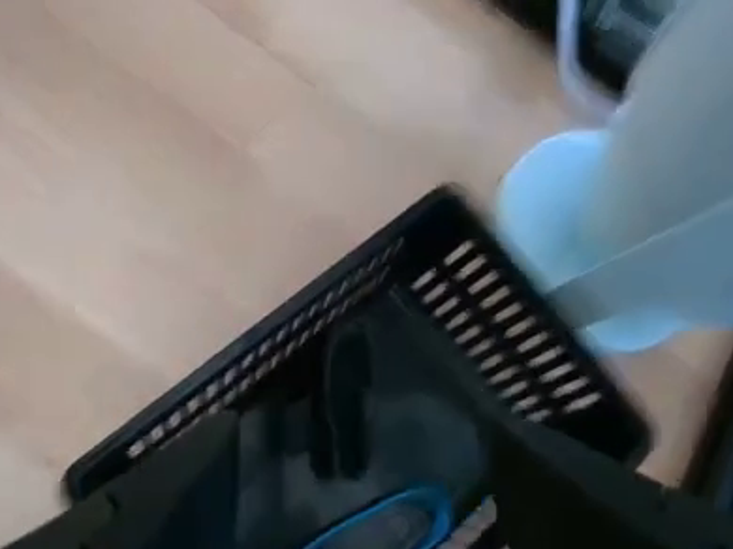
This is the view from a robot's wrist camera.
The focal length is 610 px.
fingertip plane to the small black basket seen at <523, 339> = 0.109 metres
the white cup seen at <709, 207> horizontal side vs hand = Right
L/R of the small black basket seen at <523, 339> w.r.t. gripper = Right
forward distance from the gripper tips along the tool axis to the white cup seen at <709, 207> = 0.075 metres
vertical end effector jog to the white cup seen at <709, 207> in wrist frame = 0.030 metres up
